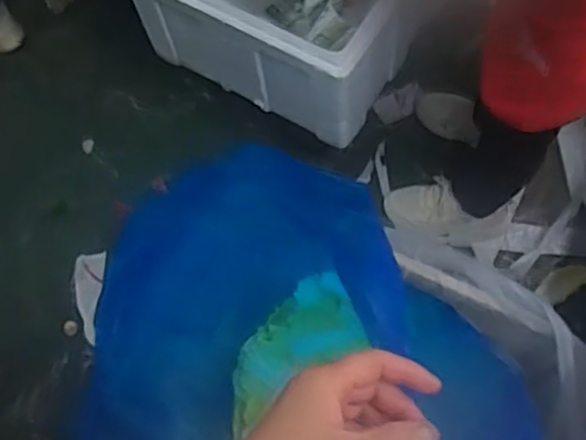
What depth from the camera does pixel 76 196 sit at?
1472mm

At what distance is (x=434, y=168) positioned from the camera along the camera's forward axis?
1.44 m

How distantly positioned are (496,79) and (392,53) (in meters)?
0.26

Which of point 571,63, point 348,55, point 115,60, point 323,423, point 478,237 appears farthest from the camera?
point 115,60

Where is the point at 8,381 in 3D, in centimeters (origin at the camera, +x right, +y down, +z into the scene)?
(-55.9, 31.7, 135.0)

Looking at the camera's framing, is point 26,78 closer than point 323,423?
No

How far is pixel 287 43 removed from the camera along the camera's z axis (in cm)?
102.3

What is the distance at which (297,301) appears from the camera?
91.6 centimetres

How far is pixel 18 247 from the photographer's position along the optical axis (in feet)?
4.65

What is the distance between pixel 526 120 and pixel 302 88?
1.124ft

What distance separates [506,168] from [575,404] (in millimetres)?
429

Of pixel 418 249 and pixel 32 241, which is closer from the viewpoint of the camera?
pixel 418 249

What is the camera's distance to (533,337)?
100.4 cm

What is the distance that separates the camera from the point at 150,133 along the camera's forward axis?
1.52 meters

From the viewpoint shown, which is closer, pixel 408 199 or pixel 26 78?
pixel 408 199

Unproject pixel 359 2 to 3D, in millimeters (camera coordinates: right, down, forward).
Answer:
(111, -361, 1106)

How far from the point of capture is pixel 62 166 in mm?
1471

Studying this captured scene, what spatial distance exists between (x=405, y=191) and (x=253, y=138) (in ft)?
1.17

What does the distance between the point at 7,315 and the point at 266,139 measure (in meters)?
0.65

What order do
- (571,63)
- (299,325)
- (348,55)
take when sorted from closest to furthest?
(571,63)
(299,325)
(348,55)

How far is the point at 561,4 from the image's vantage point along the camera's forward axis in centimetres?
73.9

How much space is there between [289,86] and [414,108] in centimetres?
50.5

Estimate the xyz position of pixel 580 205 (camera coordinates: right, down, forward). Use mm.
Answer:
(589, -31, 1373)
